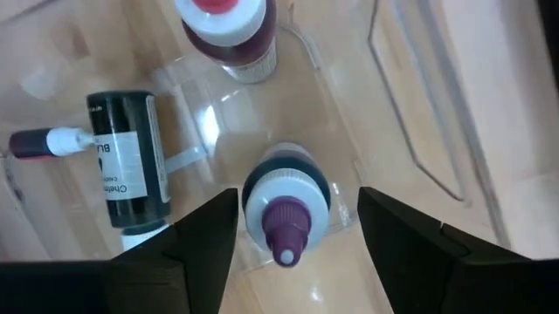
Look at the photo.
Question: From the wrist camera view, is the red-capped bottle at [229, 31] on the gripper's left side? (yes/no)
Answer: Yes

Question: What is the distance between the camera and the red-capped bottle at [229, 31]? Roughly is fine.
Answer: 3 in

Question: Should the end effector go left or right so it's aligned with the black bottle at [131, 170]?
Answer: Left

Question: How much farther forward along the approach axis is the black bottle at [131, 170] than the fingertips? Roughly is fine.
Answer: 2 in

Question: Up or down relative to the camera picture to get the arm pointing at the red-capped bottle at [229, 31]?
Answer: Up

